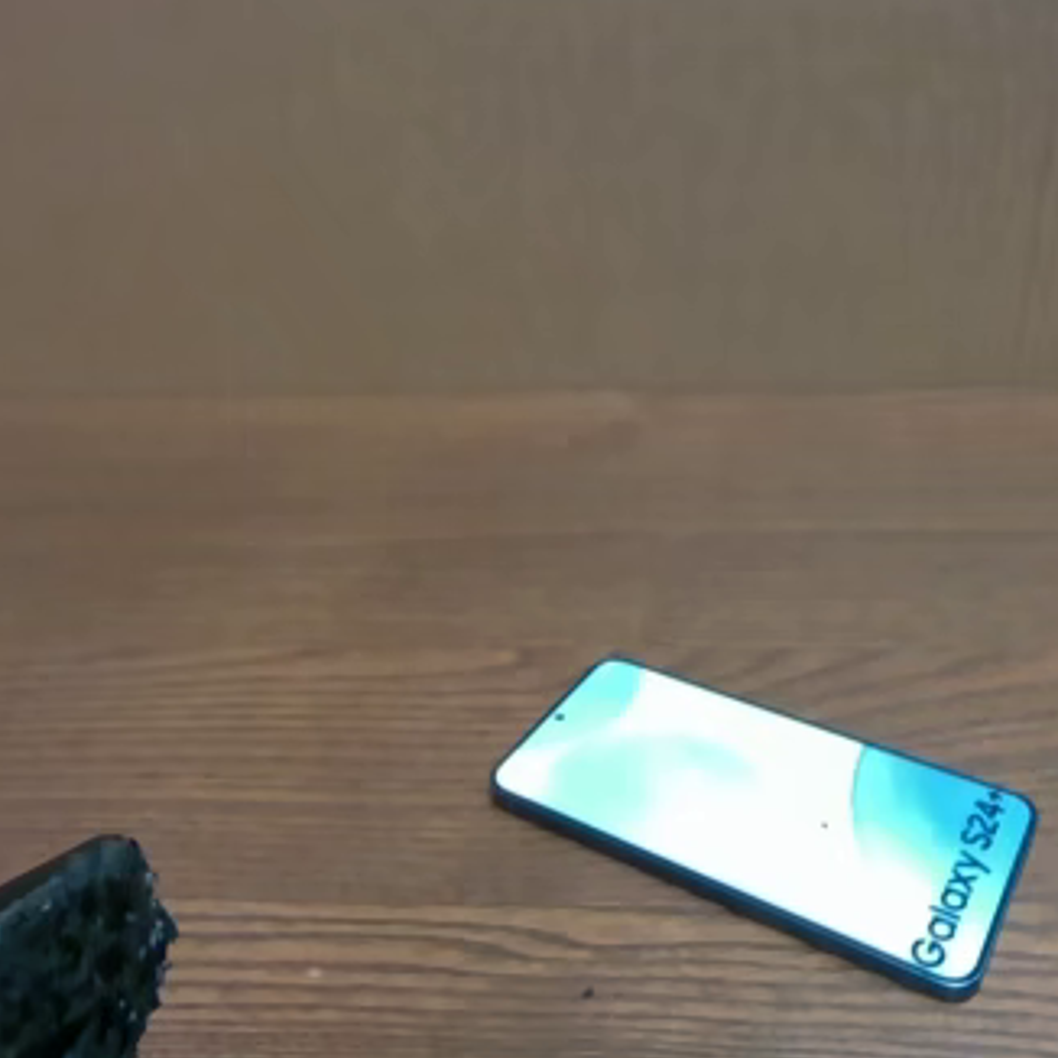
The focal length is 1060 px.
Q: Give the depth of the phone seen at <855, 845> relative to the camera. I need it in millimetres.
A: 306 mm
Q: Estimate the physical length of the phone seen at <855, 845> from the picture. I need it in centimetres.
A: 15.5 cm
